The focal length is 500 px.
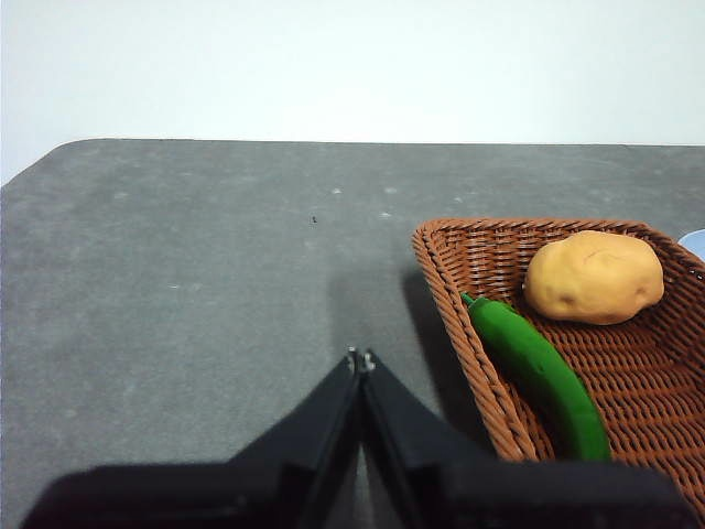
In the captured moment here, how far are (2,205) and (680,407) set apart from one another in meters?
0.607

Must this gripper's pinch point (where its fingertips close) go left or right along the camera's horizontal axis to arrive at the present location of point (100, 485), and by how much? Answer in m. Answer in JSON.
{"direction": "left", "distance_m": 0.028}

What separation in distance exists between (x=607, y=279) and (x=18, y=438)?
354mm

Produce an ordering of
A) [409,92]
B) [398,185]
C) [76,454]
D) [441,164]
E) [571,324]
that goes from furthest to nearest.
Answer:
[409,92]
[441,164]
[398,185]
[571,324]
[76,454]

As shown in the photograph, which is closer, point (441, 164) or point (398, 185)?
point (398, 185)

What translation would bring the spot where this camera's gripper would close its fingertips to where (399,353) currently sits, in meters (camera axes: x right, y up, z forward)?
(0.026, -0.033, 0.208)

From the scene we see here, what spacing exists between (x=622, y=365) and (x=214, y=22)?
63.2 centimetres

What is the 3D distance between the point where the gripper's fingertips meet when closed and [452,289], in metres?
0.172

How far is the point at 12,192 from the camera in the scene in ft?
1.768

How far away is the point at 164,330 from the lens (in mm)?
349

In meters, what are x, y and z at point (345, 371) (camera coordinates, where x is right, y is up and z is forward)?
(-0.004, -0.025, 0.115)

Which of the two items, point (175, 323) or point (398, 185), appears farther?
point (398, 185)

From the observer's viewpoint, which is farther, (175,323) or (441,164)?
(441,164)

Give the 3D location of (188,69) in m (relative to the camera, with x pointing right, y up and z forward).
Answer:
(-0.237, 0.269, 0.692)

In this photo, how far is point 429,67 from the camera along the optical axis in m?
0.729

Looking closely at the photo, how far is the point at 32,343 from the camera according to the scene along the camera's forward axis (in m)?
0.330

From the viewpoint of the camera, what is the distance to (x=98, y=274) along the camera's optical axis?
1.331 ft

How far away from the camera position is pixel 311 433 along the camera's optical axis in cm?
8.7

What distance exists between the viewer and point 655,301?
1.120 ft

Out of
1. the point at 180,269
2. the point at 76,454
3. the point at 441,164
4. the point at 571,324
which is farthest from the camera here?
the point at 441,164

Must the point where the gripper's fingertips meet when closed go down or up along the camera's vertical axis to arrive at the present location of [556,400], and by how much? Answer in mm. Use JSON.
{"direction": "down", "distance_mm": 43}

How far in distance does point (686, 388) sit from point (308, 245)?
0.310m

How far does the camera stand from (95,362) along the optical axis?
12.51 inches

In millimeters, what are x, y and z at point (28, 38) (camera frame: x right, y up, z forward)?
(-432, 296, 649)

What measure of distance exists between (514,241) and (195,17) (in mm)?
532

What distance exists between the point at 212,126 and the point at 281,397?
544 millimetres

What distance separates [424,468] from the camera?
0.067 metres
